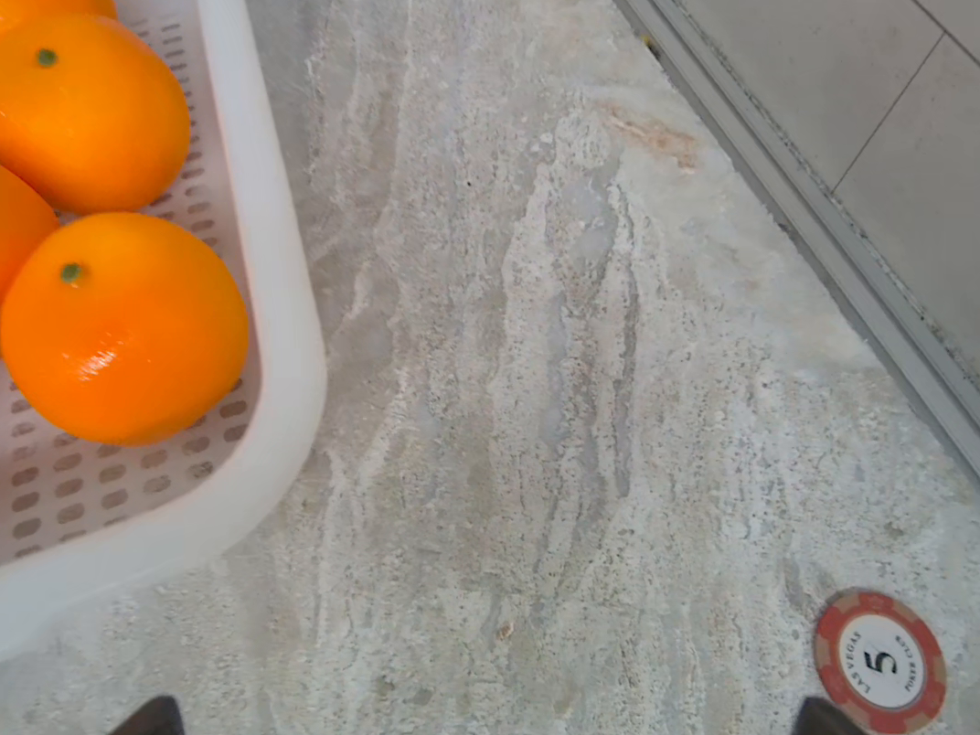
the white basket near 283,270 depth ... 5.7 in
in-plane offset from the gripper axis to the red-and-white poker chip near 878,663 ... right: 5.2 in / down: 3.3 in
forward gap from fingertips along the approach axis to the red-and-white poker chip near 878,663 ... 3.2 in
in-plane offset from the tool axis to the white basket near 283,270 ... left: 1.8 in / up: 1.7 in
